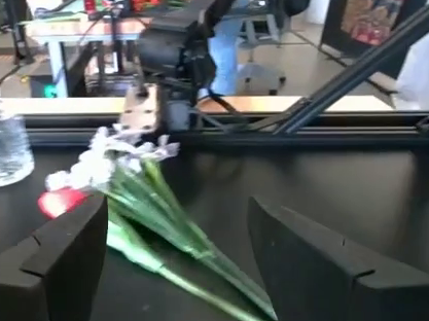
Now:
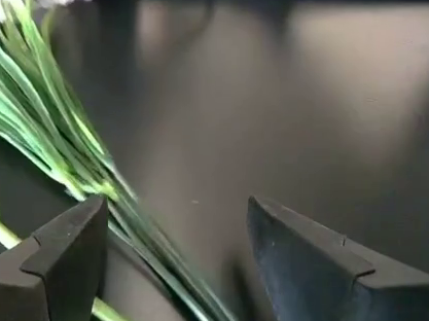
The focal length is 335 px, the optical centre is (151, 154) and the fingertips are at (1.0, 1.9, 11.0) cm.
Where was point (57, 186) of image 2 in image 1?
[188, 256]
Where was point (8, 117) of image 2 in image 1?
[151, 215]
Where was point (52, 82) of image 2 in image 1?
[170, 197]
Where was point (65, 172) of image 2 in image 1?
[188, 245]
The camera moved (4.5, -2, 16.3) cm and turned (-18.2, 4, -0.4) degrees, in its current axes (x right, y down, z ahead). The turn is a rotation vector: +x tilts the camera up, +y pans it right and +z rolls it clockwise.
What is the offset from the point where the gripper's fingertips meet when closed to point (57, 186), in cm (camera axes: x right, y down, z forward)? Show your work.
In image 1: (188, 256)
Lens distortion: small
Without the rotation = (188, 256) rotated by (18.2, -4, 0.4) degrees = (163, 146)
Parallax in x = 163 - 57 = 106 px
Pixels from centre = 163 - 151 = 12 px
Depth = (focal length * move right - pixels from centre * move ahead) / parallax = (335 * 4.5 - 12 * 16.3) / 106 = (1507.5 - 195.6) / 106 = 1311.9 / 106 = 12.4 cm
Right of the camera = (x - centre x) * depth / focal length = (57 - 151) * 12.4 / 335 = -3.5 cm
Down from the camera = (y - centre y) * depth / focal length = (186 - 154) * 12.4 / 335 = 1.2 cm
From the fingertips = (right, down, depth) - fingertips = (-3.5, 1.2, 12.4) - (1.0, 1.9, 11.0) = (-4.5, -0.7, 1.4) cm
Between the fingers? no
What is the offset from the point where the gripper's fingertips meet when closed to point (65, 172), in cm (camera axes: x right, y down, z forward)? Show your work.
In image 1: (188, 245)
Lens distortion: small
Without the rotation = (188, 245) rotated by (18.2, -4, 0.4) degrees = (163, 136)
Parallax in x = 163 - 65 = 98 px
Pixels from centre = 163 - 151 = 12 px
Depth = (focal length * move right - pixels from centre * move ahead) / parallax = (335 * 4.5 - 12 * 16.3) / 98 = (1507.5 - 195.6) / 98 = 1311.9 / 98 = 13.4 cm
Right of the camera = (x - centre x) * depth / focal length = (65 - 151) * 13.4 / 335 = -3.4 cm
Down from the camera = (y - centre y) * depth / focal length = (172 - 154) * 13.4 / 335 = 0.7 cm
From the fingertips = (right, down, depth) - fingertips = (-3.4, 0.7, 13.4) - (1.0, 1.9, 11.0) = (-4.4, -1.2, 2.4) cm
Between the fingers? no
